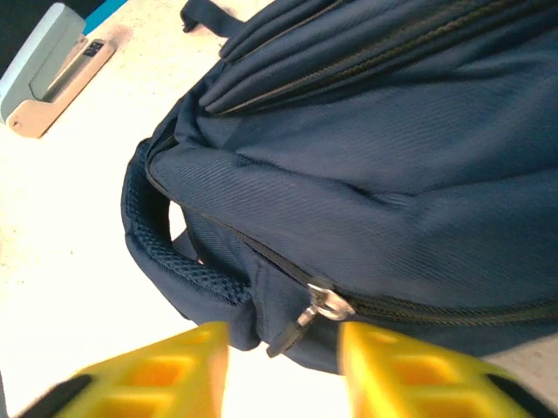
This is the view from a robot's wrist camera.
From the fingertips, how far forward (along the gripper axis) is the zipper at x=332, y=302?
0.8 centimetres
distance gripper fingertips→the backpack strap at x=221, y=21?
35.3 centimetres
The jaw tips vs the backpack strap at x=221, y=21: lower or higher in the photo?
lower
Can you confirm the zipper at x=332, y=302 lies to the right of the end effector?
yes
